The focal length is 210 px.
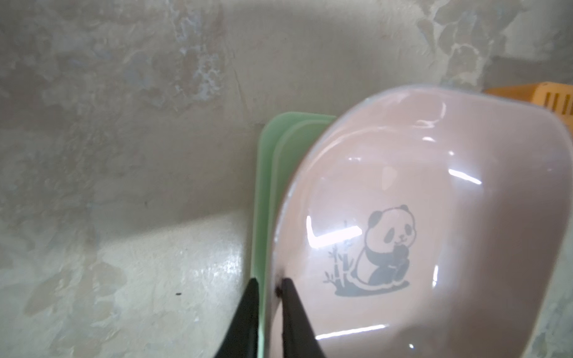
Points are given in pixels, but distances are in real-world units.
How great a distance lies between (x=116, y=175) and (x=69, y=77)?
1.76 inches

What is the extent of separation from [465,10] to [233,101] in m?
0.168

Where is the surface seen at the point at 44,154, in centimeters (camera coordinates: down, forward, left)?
(-1.1, 8.8, 11.1)

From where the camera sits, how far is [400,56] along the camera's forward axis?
0.137m

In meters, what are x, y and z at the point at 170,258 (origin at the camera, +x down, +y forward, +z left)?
(0.042, 0.116, 0.066)

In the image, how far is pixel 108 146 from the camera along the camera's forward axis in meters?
0.096

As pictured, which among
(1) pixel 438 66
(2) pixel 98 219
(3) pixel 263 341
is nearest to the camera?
(3) pixel 263 341

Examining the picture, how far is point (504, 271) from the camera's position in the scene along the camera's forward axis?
0.129m

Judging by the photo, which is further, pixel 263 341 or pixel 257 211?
pixel 257 211

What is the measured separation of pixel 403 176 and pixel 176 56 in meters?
0.135

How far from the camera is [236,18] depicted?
103mm

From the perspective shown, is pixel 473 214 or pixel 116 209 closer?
pixel 116 209

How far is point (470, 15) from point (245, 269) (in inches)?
8.64

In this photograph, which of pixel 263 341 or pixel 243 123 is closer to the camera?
pixel 263 341

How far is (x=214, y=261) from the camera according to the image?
0.406 feet

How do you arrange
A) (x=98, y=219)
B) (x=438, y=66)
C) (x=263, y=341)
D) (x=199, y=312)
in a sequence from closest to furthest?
(x=263, y=341) < (x=98, y=219) < (x=199, y=312) < (x=438, y=66)

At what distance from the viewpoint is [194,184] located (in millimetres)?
112

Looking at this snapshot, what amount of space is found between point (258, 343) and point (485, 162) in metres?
0.148

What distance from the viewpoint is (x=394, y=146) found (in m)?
0.116

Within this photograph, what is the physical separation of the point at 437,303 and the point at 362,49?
157 millimetres

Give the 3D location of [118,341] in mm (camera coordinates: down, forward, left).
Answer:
(86, 116, 96)

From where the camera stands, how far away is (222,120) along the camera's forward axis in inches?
4.33

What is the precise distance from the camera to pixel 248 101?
0.112 metres
